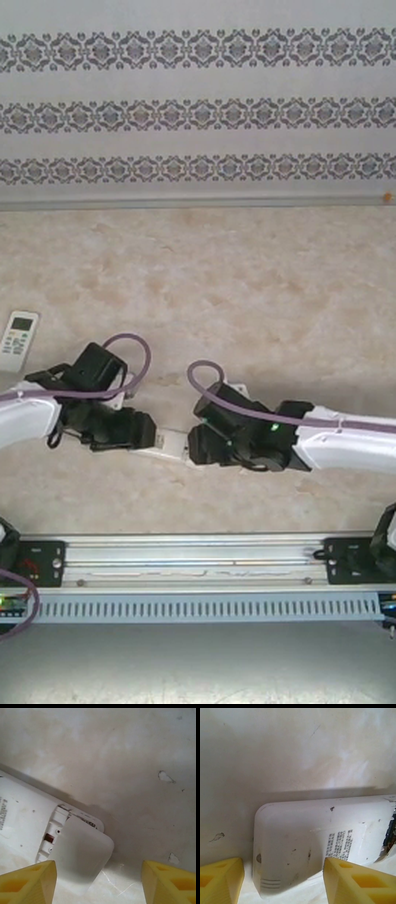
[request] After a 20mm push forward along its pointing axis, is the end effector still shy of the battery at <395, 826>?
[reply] yes
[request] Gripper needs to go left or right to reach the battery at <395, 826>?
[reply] It's right for the battery at <395, 826>.
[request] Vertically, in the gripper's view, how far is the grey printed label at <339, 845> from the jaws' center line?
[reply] Shift 8mm up to line up.
